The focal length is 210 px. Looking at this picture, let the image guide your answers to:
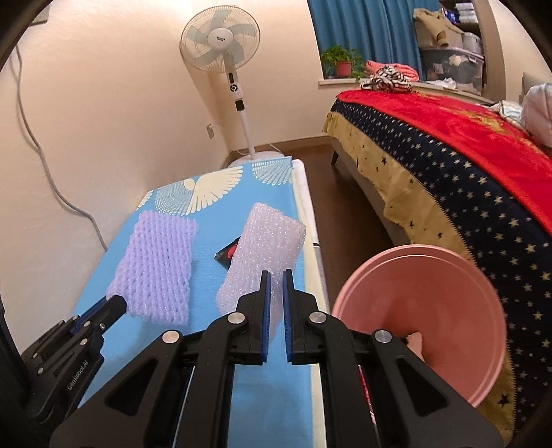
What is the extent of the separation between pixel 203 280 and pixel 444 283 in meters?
0.37

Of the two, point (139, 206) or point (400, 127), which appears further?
point (139, 206)

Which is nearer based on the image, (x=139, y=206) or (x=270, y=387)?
(x=270, y=387)

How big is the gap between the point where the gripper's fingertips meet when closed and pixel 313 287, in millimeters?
125

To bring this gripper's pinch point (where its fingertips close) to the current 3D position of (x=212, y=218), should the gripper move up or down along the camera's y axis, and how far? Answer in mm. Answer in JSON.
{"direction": "up", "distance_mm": 52}

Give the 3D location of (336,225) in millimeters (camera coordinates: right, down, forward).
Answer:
(262, -4, 884)

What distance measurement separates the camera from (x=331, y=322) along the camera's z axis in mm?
74

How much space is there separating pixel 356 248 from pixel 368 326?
1.498 feet

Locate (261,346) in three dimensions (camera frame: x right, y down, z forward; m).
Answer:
(-0.005, 0.043, 0.068)

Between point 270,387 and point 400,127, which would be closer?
point 270,387

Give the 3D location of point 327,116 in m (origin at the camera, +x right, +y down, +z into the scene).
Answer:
(0.283, -0.599, 1.024)

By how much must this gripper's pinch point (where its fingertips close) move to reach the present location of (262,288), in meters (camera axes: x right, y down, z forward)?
(-0.008, -0.005, -0.027)

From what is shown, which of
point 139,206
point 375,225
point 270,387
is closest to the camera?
point 270,387

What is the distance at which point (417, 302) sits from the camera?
0.953 ft

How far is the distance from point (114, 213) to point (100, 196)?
63 mm

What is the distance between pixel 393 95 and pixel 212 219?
28.36 inches

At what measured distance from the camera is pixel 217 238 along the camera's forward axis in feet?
1.16

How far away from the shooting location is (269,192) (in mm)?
417

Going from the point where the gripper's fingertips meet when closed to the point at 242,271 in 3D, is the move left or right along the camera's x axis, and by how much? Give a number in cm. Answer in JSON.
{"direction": "left", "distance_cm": 2.5}

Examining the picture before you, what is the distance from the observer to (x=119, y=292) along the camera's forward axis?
14.9cm

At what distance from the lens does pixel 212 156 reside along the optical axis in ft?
3.97

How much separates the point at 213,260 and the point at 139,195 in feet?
1.40

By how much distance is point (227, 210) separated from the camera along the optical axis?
417 mm

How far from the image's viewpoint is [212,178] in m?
0.53

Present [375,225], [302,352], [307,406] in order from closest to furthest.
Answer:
[302,352]
[307,406]
[375,225]

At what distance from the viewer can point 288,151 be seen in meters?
1.51

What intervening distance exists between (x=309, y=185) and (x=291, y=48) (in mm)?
971
